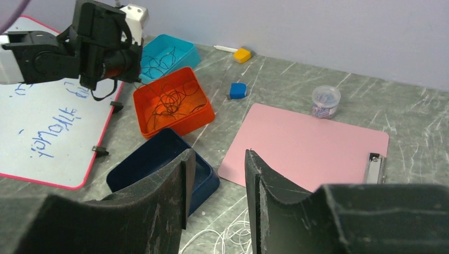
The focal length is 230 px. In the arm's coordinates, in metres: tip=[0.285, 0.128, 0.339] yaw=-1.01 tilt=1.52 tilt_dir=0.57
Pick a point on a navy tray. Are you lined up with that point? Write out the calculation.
Navy tray: at (164, 146)
Spot straight below the gripper: (262, 246)
Offset right in the image ~ -0.223 m
Offset up in the image ~ 0.226 m
Image right, in the arm's axes = (cos(yaw), sin(yaw)) = (cos(-1.01), sin(-1.01)) = (0.532, -0.847)
Image up, in the arm's axes = (-sin(yaw), cos(yaw)) = (0.847, 0.532)
Move = offset right * image right + offset up * image up = -0.223 * (0.532, -0.847) + 0.226 * (0.847, 0.532) = (0.073, 0.309) m
Target = tip + move = (0.285, 0.128) + (0.073, 0.309) = (0.358, 0.437) m
Distance to move = sqrt(0.073**2 + 0.309**2) = 0.318 m
Lined up (within 0.02 m)? 0.318 >= 0.02, so no
